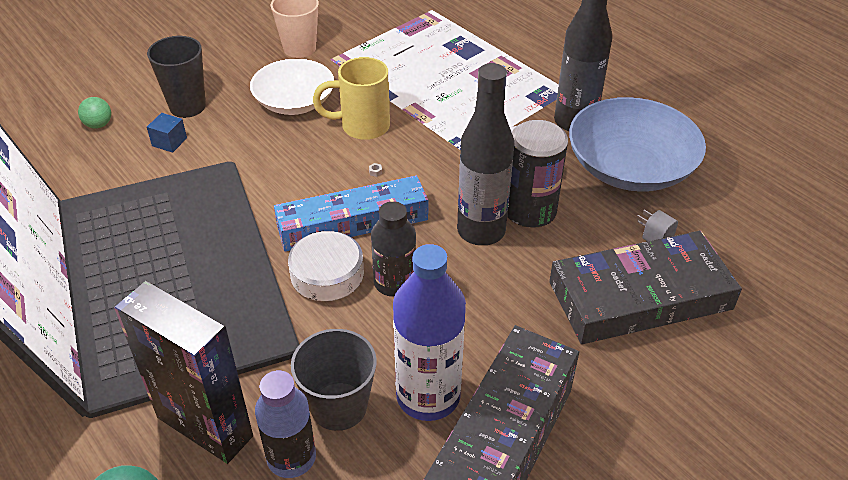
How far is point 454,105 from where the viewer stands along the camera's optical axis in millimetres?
1248

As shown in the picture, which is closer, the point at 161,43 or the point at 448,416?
the point at 448,416

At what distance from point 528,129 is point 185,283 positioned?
43.2 cm

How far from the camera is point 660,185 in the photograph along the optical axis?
107.2 centimetres

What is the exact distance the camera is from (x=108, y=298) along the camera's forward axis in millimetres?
979

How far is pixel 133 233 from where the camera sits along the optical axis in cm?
105.0

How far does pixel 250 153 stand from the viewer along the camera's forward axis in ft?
3.851

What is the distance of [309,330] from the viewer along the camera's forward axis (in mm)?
965

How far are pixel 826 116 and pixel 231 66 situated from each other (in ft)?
2.836

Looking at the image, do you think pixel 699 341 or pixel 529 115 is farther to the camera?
pixel 529 115

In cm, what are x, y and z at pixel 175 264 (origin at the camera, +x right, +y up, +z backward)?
(-28.8, -2.8, -101.5)

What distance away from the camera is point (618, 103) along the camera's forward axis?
1.186 metres

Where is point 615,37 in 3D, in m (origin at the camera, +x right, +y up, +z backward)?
(0.300, 0.317, -1.372)

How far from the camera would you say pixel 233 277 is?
1.003 m

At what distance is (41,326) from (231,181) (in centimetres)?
33.5

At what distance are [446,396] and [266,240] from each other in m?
0.329

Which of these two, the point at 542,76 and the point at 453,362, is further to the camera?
the point at 542,76
